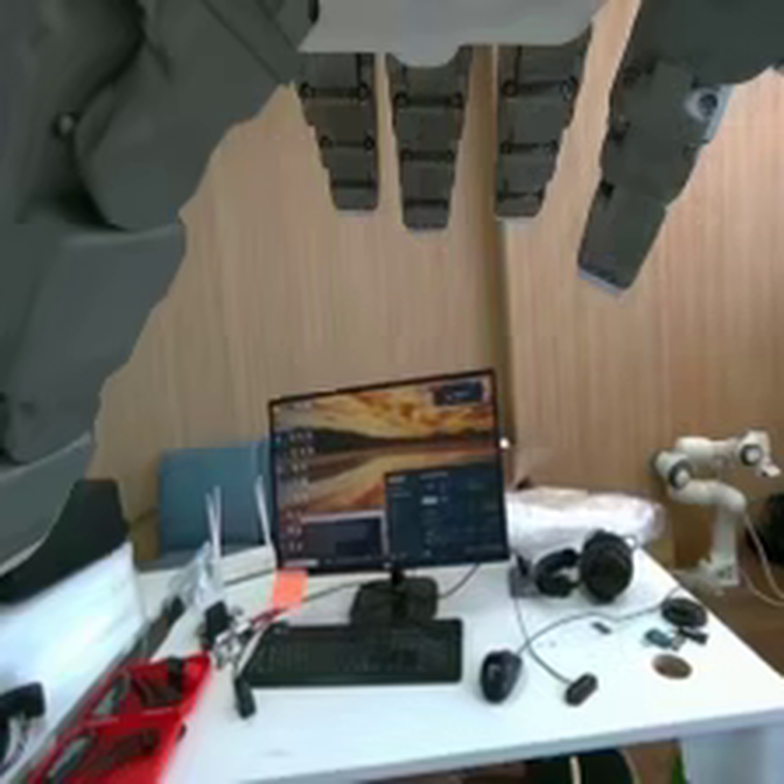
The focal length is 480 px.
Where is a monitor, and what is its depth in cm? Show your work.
Location: (404, 474)
Edge pixels: (274, 490), (501, 472)
Size in pixels = √((501 - 274)² + (490 - 472)²) = 228 px
Real size ≈ 53.1 cm
Distance from the camera = focal length · real size / size in pixels = 480 · 53.1 / 228 = 111.8 cm
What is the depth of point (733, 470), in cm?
263.1
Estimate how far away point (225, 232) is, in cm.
268.5
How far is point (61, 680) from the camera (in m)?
1.036
